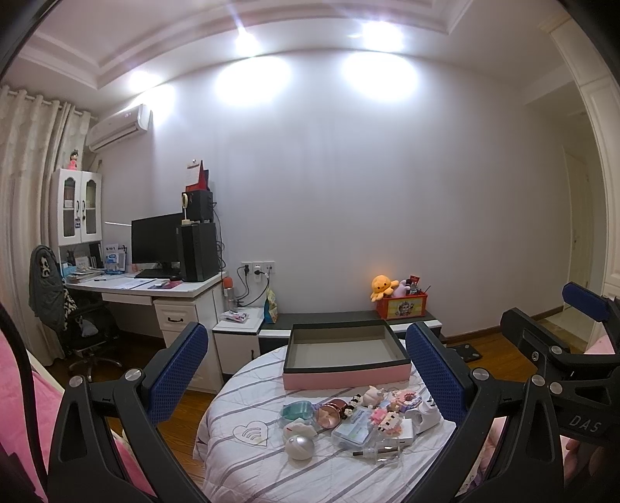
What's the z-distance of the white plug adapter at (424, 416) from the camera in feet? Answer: Relative to the camera, the white plug adapter at (424, 416) sits at a depth of 0.9 feet.
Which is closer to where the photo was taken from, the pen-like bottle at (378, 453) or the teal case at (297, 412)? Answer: In the comparison between the pen-like bottle at (378, 453) and the teal case at (297, 412), the closer to the camera is the pen-like bottle.
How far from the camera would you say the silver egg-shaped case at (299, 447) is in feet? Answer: The silver egg-shaped case at (299, 447) has a depth from the camera of 0.8 feet.
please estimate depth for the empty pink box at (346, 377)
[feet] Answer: The camera's distance to the empty pink box at (346, 377) comes out to 1.4 feet.
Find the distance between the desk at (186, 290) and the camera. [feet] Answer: The desk at (186, 290) is at a depth of 3.8 feet.
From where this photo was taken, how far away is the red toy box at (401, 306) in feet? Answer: The depth of the red toy box at (401, 306) is 4.7 feet.
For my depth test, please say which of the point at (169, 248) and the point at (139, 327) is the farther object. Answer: Ranking the point at (169, 248) and the point at (139, 327) by depth, the farther comes out as the point at (139, 327).
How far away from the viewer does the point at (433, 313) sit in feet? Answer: From where the picture was taken, the point at (433, 313) is about 5.4 feet away.
